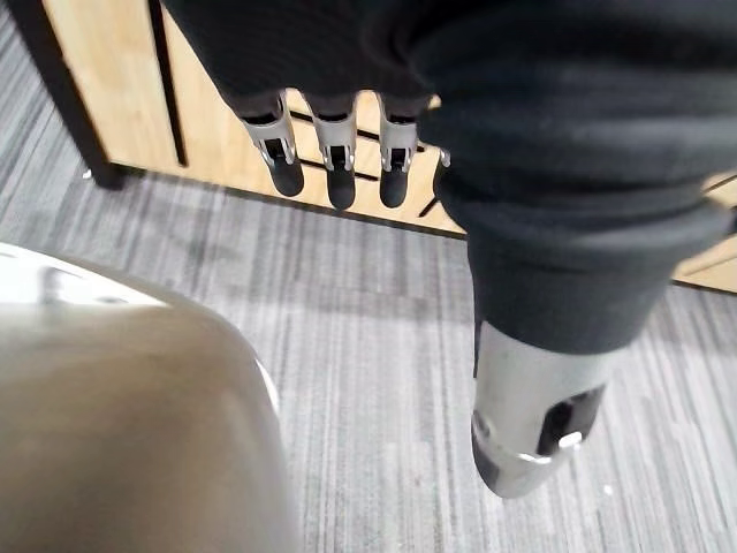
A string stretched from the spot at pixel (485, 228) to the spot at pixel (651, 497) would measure 0.998m.
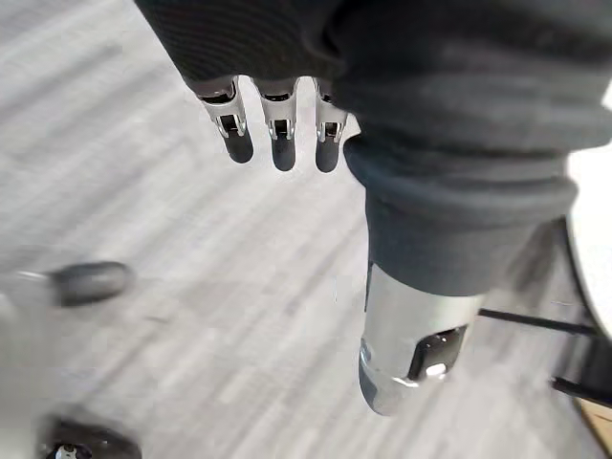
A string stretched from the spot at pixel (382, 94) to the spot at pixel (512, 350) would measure 1.132m.
